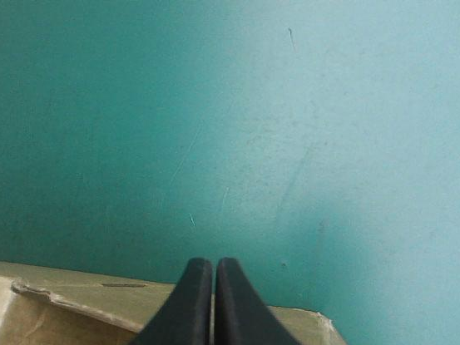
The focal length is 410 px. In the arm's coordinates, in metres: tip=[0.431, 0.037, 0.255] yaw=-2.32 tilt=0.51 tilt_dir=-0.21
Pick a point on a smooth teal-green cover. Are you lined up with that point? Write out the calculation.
Smooth teal-green cover: pixel (127, 137)
Where the gripper would land: (277, 244)
Gap right in the picture ≈ -0.119 m
Gap up in the picture ≈ 0.079 m
Picture right, in the arm's axes = (cos(yaw), sin(yaw)) = (cos(-2.32), sin(-2.32)) = (-0.681, -0.732)
Picture up, in the arm's axes = (-sin(yaw), cos(yaw)) = (0.732, -0.681)
Move = gap right * picture right + gap up * picture up = -0.119 * (-0.681, -0.732) + 0.079 * (0.732, -0.681) = (0.139, 0.033) m
New position = tip + move = (0.431, 0.037) + (0.139, 0.033) = (0.570, 0.070) m
Length of the move = sqrt(0.139^2 + 0.033^2) = 0.143 m
Lined up (within 0.02 m)? 0.143 >= 0.02, so no
